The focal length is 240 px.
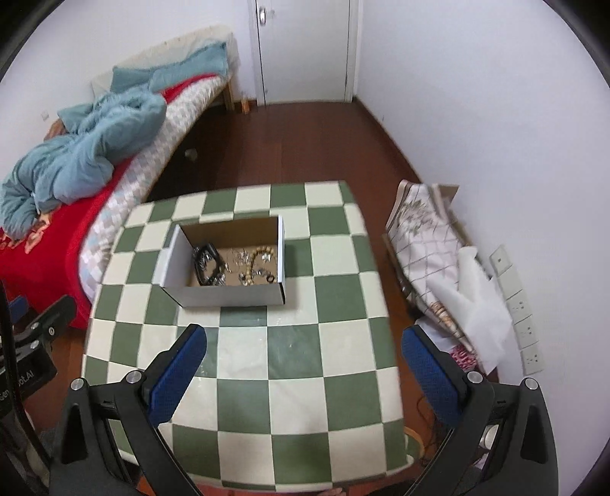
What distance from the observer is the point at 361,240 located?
42.6cm

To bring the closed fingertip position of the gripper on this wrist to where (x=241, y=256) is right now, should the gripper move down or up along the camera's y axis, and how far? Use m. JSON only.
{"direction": "up", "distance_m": 0.042}

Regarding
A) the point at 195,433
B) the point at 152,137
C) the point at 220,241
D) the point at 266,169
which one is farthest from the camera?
the point at 266,169

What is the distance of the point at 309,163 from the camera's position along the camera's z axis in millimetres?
1317

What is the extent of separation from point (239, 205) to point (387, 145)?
1.38m

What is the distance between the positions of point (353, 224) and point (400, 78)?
128.9cm

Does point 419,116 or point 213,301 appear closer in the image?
point 213,301

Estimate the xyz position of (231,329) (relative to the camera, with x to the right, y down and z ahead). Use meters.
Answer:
(-0.110, 0.107, 0.336)

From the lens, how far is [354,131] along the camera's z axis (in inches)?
62.56

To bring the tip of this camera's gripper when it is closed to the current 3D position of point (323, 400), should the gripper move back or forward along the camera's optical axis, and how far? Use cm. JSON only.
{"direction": "forward", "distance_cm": 14.9}

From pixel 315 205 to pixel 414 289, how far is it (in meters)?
0.43

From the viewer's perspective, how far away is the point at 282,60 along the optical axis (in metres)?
1.56

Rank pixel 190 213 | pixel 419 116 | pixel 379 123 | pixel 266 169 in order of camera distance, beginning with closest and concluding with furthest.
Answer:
pixel 190 213 → pixel 419 116 → pixel 266 169 → pixel 379 123

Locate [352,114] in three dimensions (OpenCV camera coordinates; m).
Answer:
(0.437, -1.297, 1.789)

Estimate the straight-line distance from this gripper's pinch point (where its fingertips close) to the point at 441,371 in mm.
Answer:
78

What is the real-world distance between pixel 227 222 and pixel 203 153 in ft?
4.62

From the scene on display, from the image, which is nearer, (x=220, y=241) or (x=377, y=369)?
(x=377, y=369)

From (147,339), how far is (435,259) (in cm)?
76.6

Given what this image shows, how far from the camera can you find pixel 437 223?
2.398 feet

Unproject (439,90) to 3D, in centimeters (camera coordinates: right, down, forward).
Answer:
(62.2, -77.6, 73.1)

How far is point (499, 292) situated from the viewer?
595 millimetres

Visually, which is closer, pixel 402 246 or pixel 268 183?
pixel 402 246

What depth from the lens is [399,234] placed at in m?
0.72

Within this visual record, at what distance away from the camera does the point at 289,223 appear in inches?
17.69

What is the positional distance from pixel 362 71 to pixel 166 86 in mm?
1690

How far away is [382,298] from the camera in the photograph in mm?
363

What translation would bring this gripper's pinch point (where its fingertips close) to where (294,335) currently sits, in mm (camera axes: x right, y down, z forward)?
(-14, 75, 203)
